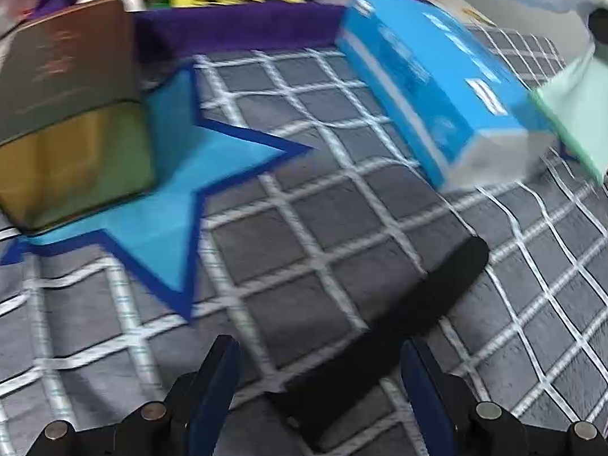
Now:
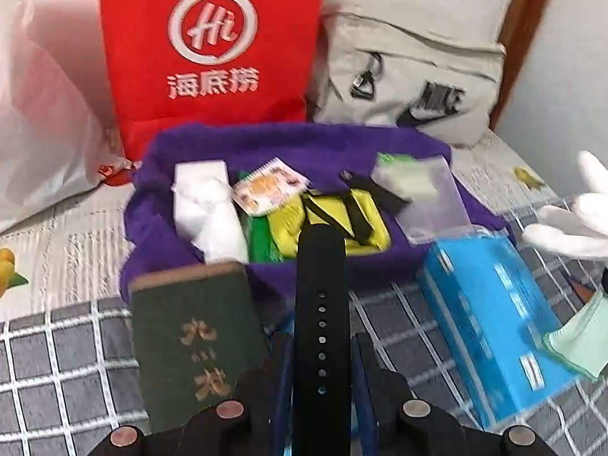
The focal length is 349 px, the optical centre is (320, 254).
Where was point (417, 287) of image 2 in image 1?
[339, 53]
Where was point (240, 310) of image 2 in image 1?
[109, 18]
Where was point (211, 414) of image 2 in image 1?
on the gripper
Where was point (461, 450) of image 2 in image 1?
on the gripper
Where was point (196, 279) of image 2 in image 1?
[74, 10]
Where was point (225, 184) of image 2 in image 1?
out of view
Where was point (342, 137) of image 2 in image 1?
out of view
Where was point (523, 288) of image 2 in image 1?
[462, 36]
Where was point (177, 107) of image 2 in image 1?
out of view
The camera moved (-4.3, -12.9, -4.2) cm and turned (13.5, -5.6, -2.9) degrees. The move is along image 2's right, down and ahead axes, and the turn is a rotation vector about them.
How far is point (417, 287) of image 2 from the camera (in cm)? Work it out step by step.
In image 1: (339, 53)
Lens distortion: too large to triangulate
Depth by eye ≈ 31.6 cm
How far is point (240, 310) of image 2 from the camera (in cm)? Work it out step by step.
In image 1: (109, 18)
Lens distortion: too large to triangulate
Depth by eye ≈ 20.4 cm
